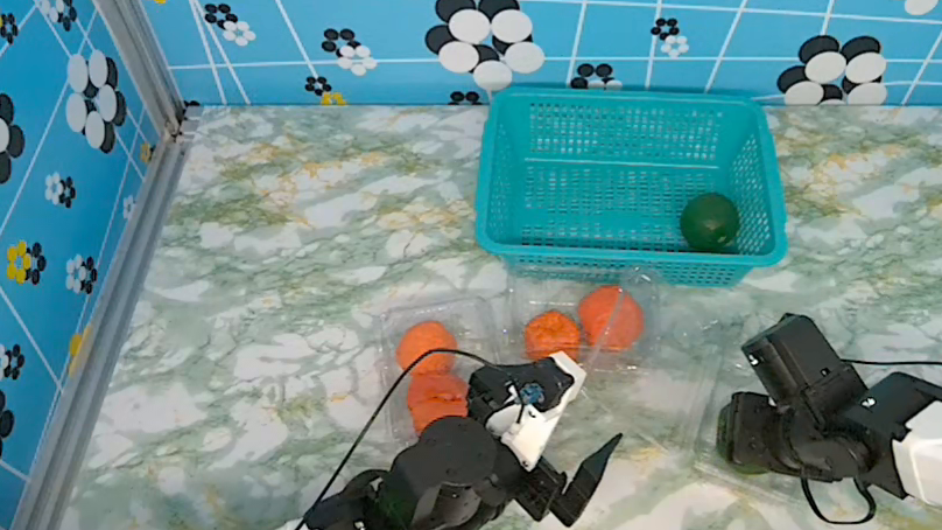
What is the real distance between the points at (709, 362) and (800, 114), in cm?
43.5
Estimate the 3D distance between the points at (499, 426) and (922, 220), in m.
0.68
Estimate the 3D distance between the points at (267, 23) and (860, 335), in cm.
85.0
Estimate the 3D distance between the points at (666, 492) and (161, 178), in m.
0.81
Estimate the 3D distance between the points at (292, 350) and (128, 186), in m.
0.38
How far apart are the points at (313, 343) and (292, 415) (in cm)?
8.9
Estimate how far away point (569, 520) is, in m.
0.72
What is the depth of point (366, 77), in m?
1.23
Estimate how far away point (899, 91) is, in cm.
124.6
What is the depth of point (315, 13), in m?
1.15
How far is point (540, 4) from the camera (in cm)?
113.7
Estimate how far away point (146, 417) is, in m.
0.95
